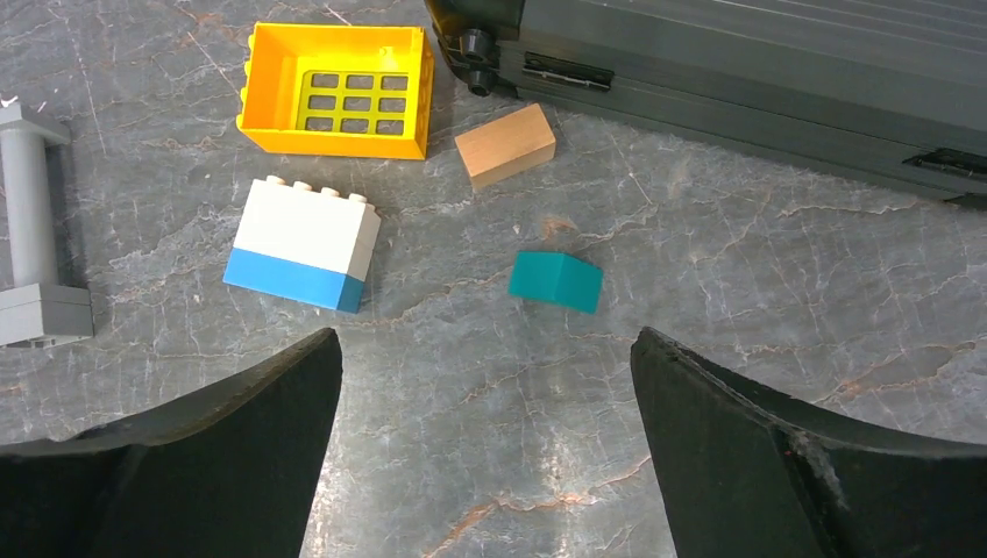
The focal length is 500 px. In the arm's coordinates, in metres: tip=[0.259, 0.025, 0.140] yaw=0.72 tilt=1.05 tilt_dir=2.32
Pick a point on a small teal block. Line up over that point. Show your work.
Small teal block: pixel (556, 281)
Where the gripper would land: (501, 350)
Offset right in the picture ≈ 0.030 m
Offset up in the picture ≈ 0.035 m
Picture right, in the arm's axes = (cos(yaw), sin(yaw)) = (cos(0.72), sin(0.72)) = (0.752, 0.659)
Picture up, in the arm's axes = (-sin(yaw), cos(yaw)) = (-0.659, 0.752)
Move = offset right × picture right + offset up × picture up = 0.030 × (0.752, 0.659) + 0.035 × (-0.659, 0.752) = (-0.001, 0.046) m
New position = tip + move = (0.259, 0.025) + (-0.001, 0.046) = (0.258, 0.071) m
Distance to move = √((-0.001)² + 0.046²) = 0.046 m
Lined up to begin with (within 0.02 m)? 0.046 ≥ 0.02, so no
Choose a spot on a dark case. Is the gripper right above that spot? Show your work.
Dark case: pixel (744, 58)
Where the gripper would land: (501, 350)
Offset right in the picture ≈ 0.102 m
Offset up in the picture ≈ 0.113 m
Picture right, in the arm's axes = (cos(yaw), sin(yaw)) = (cos(0.72), sin(0.72)) = (0.752, 0.659)
Picture up, in the arm's axes = (-sin(yaw), cos(yaw)) = (-0.659, 0.752)
Move = offset right × picture right + offset up × picture up = 0.102 × (0.752, 0.659) + 0.113 × (-0.659, 0.752) = (0.002, 0.152) m
New position = tip + move = (0.259, 0.025) + (0.002, 0.152) = (0.261, 0.177) m
Distance to move = √(0.002² + 0.152²) = 0.152 m
Lined up (within 0.02 m)? 0.152 ≥ 0.02, so no
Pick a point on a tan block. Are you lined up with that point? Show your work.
Tan block: pixel (505, 143)
Where the gripper would land: (501, 350)
Offset right in the picture ≈ 0.004 m
Offset up in the picture ≈ 0.109 m
Picture right, in the arm's axes = (cos(yaw), sin(yaw)) = (cos(0.72), sin(0.72)) = (0.752, 0.659)
Picture up, in the arm's axes = (-sin(yaw), cos(yaw)) = (-0.659, 0.752)
Move = offset right × picture right + offset up × picture up = 0.004 × (0.752, 0.659) + 0.109 × (-0.659, 0.752) = (-0.069, 0.085) m
New position = tip + move = (0.259, 0.025) + (-0.069, 0.085) = (0.190, 0.110) m
Distance to move = √((-0.069)² + 0.085²) = 0.109 m
Lined up (within 0.02 m)? 0.109 ≥ 0.02, so no
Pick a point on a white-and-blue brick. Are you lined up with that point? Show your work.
White-and-blue brick: pixel (304, 247)
Where the gripper would land: (501, 350)
Offset right in the picture ≈ -0.101 m
Offset up in the picture ≈ 0.052 m
Picture right, in the arm's axes = (cos(yaw), sin(yaw)) = (cos(0.72), sin(0.72)) = (0.752, 0.659)
Picture up, in the arm's axes = (-sin(yaw), cos(yaw)) = (-0.659, 0.752)
Move = offset right × picture right + offset up × picture up = -0.101 × (0.752, 0.659) + 0.052 × (-0.659, 0.752) = (-0.110, -0.027) m
New position = tip + move = (0.259, 0.025) + (-0.110, -0.027) = (0.149, -0.002) m
Distance to move = √((-0.110)² + (-0.027)²) = 0.113 m
Lined up (within 0.02 m)? 0.113 ≥ 0.02, so no
